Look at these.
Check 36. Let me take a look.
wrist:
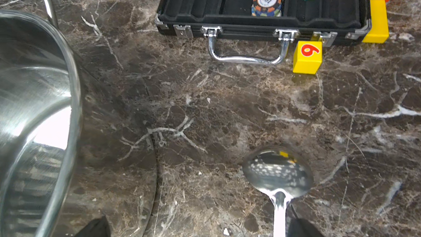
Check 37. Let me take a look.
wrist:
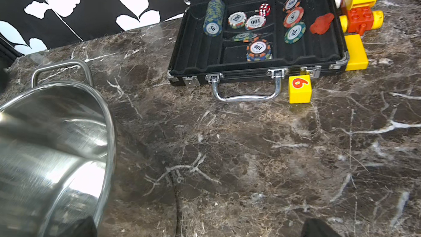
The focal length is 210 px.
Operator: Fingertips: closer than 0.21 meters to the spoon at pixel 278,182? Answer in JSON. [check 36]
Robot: {"value": true}
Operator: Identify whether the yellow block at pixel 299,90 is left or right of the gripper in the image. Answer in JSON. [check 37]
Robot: {"value": "right"}
